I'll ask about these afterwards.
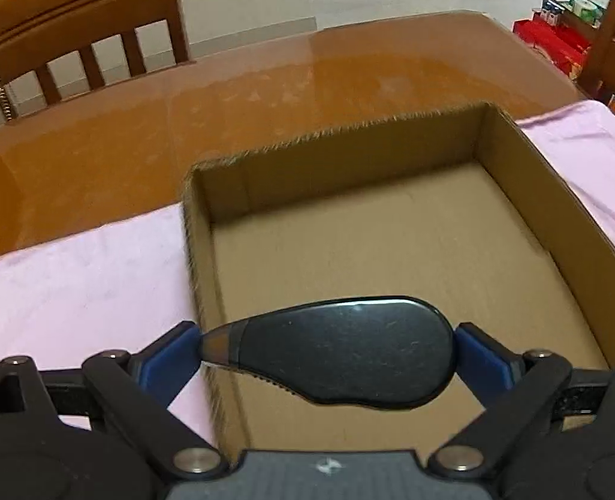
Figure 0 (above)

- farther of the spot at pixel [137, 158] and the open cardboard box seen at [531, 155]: the spot at pixel [137, 158]
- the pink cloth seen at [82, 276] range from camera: 33.5 cm
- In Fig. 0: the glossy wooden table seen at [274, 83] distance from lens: 47.6 cm
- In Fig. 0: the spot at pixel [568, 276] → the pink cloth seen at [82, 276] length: 37.6 cm
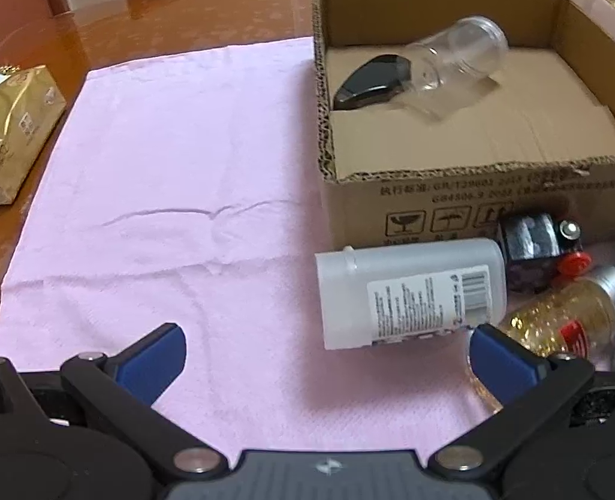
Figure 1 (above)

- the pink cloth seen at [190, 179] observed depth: 30.9 cm
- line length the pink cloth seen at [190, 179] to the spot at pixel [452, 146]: 18.5 cm
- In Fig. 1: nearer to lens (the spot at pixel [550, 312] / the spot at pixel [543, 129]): the spot at pixel [550, 312]
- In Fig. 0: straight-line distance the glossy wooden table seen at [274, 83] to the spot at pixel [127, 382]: 44.6 cm
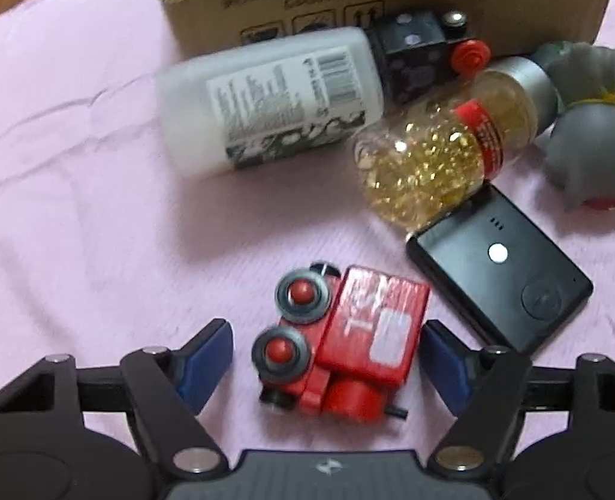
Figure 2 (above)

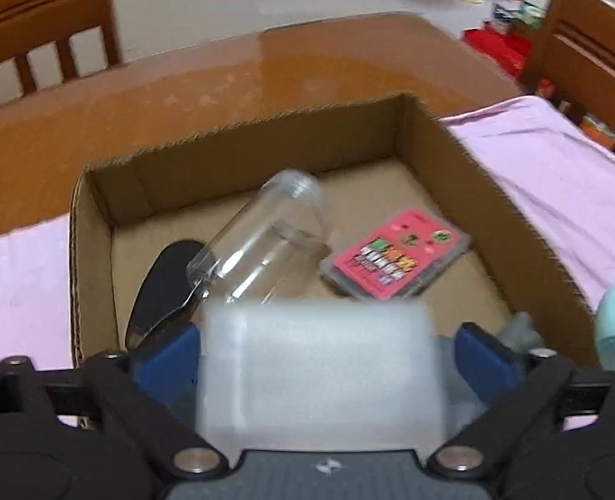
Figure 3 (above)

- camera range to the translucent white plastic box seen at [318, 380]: 12.5 cm
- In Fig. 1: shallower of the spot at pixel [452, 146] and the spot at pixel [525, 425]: the spot at pixel [525, 425]
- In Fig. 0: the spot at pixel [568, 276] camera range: 28.1 cm
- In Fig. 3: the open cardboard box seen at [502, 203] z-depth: 24.8 cm
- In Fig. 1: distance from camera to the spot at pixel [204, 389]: 22.0 cm
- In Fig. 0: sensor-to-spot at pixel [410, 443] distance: 23.7 cm
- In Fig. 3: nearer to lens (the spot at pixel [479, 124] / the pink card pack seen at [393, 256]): the pink card pack seen at [393, 256]
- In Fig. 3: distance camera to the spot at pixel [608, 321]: 12.6 cm
